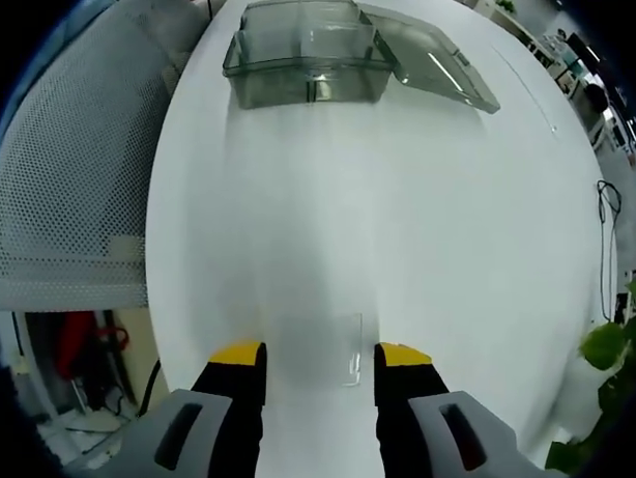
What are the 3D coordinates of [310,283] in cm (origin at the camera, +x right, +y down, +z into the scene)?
(-0.5, 2.6, 12.4)

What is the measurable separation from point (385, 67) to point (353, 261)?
0.424ft

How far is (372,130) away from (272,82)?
0.258ft

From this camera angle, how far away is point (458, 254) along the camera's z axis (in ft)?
0.425

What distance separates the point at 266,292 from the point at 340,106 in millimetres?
144

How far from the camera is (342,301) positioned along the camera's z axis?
0.404ft

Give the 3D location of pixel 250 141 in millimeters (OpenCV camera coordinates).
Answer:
(-48, -69, 140)

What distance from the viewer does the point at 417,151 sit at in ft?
0.467

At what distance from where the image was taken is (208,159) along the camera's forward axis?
13.7 centimetres

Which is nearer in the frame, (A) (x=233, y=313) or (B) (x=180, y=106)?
(A) (x=233, y=313)

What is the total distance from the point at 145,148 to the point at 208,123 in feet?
0.319

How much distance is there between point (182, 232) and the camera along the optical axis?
12.8cm

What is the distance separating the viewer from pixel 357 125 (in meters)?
0.144

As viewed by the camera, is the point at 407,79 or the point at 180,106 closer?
the point at 407,79

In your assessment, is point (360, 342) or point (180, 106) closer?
point (360, 342)

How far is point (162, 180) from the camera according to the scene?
0.439ft

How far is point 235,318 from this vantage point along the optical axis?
0.392ft

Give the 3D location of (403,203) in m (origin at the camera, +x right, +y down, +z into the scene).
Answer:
(0.056, -0.023, 0.134)

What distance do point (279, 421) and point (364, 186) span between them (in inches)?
6.61

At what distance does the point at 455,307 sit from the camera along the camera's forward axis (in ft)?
0.405

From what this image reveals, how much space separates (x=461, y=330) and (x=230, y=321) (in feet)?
0.509
